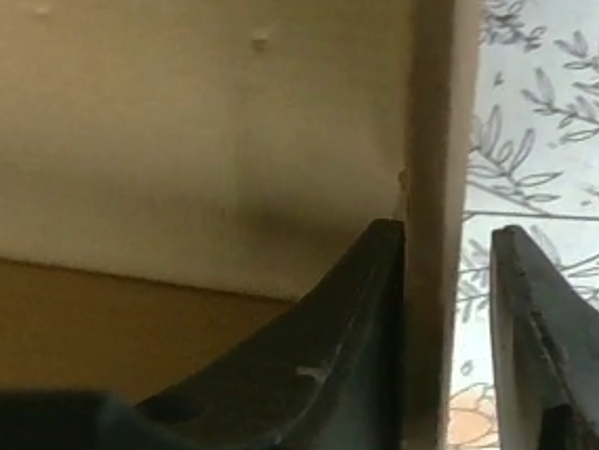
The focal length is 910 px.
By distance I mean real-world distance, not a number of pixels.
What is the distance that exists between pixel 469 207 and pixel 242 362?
10.3 centimetres

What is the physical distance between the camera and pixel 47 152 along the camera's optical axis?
0.618 feet

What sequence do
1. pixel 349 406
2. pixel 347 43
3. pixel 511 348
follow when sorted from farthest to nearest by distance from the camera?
pixel 347 43
pixel 511 348
pixel 349 406

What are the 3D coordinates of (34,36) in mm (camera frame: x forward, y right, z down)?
(180, -49, -36)

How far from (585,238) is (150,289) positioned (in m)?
0.089

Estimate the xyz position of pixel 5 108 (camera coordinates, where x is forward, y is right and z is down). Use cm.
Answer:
(18.7, -5.6, -2.3)

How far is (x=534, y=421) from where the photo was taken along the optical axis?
81mm

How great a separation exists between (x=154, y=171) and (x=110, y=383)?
40mm

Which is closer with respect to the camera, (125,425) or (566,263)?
(125,425)

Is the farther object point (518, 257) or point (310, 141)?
point (310, 141)

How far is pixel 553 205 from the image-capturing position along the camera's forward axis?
18.2 centimetres

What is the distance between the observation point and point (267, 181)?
7.03 inches

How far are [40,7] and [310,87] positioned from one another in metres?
0.053

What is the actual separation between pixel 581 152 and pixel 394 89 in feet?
0.140

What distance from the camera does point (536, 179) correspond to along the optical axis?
0.181 meters

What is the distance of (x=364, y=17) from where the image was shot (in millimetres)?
161

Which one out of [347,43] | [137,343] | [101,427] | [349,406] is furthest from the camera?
[137,343]

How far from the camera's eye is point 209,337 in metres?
0.184

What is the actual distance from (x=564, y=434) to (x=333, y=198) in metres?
0.108

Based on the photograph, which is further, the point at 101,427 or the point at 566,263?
the point at 566,263

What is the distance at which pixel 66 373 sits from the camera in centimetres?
18.0

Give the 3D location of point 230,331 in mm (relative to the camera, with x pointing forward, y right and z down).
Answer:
(185, -13, 20)

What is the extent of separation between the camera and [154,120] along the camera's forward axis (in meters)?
0.180
